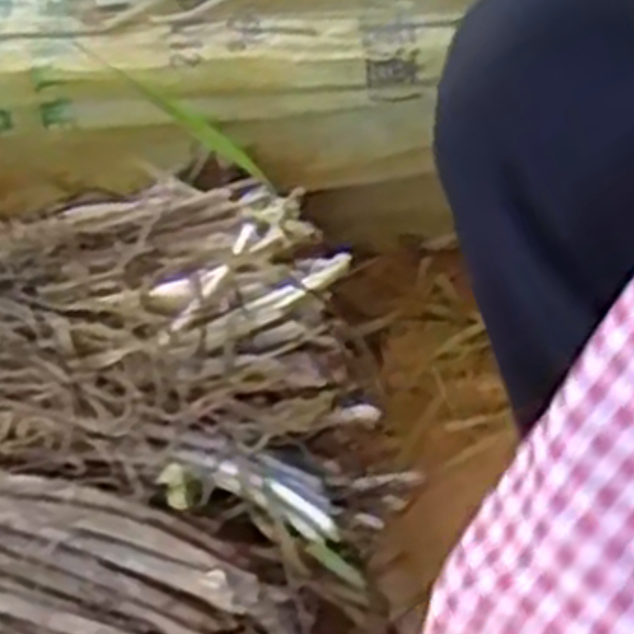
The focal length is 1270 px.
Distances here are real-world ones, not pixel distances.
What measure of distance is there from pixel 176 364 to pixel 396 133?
0.26m

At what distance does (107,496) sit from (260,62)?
30.7 centimetres

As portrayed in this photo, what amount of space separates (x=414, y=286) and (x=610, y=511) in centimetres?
49.9

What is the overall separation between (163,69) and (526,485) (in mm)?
470

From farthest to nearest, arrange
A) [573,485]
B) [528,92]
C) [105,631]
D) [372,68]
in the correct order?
[372,68] > [105,631] > [528,92] > [573,485]

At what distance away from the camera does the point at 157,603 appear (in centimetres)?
51.0

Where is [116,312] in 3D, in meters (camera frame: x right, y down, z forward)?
(-0.087, -0.002, 0.564)

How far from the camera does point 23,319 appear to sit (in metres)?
0.55

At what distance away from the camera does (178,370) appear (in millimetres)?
551

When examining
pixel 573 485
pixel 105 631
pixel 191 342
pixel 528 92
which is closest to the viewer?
pixel 573 485

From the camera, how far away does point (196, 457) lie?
53.5 cm

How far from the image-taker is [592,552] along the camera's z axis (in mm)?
321

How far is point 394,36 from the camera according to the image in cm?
74.2

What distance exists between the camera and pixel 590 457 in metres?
0.32

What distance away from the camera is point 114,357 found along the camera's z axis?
1.792ft

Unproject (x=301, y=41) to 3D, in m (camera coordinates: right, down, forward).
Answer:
(-0.009, -0.161, 0.738)

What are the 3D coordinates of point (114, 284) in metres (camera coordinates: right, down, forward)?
(-0.093, -0.015, 0.599)

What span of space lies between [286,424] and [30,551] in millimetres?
113

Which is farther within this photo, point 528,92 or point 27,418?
point 27,418

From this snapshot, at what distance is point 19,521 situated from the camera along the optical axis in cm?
51.3

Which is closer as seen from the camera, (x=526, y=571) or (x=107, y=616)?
(x=526, y=571)

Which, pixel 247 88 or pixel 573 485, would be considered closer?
pixel 573 485
